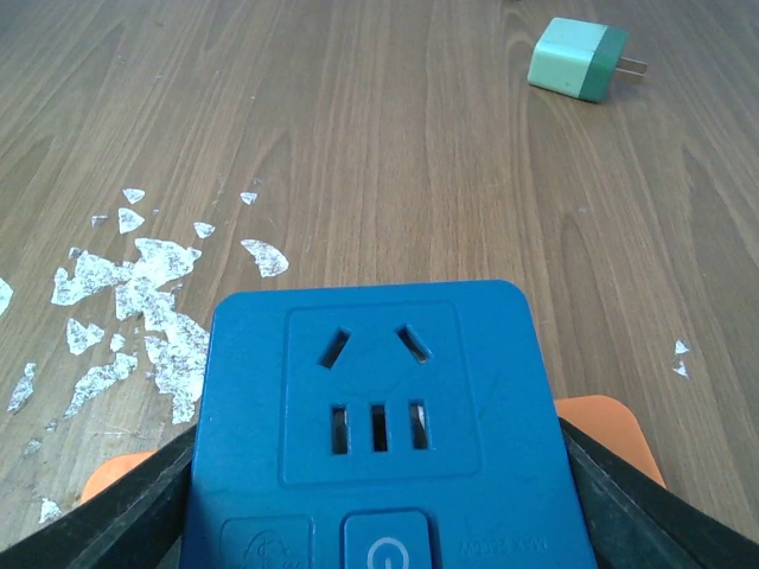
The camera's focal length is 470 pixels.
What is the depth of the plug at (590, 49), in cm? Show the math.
Real size ≈ 4.5 cm
Edge pixels: (580, 98), (597, 23)
Size in pixels = sqrt((597 - 580)^2 + (98 - 23)^2) = 77 px
Depth = focal length * real size / size in pixels = 470 * 4.5 / 77 = 27.5 cm
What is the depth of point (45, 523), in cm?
14.9
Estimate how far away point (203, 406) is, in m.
0.07
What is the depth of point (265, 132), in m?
0.26
